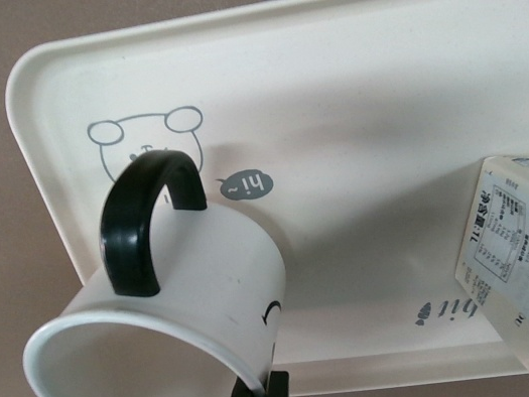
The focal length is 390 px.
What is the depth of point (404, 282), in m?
0.230
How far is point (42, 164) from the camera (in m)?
0.198
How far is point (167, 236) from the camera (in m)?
0.151
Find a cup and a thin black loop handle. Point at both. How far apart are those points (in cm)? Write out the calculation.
Cup: pixel (179, 307), depth ≈ 12.6 cm
Thin black loop handle: pixel (142, 227), depth ≈ 11.5 cm
Gap in the image plane ≈ 2.7 cm
Depth gap = 12.6 - 11.5 = 1.1 cm
Total distance = sqrt(gap in the image plane^2 + depth gap^2) = sqrt(2.7^2 + 1.1^2) = 2.9 cm
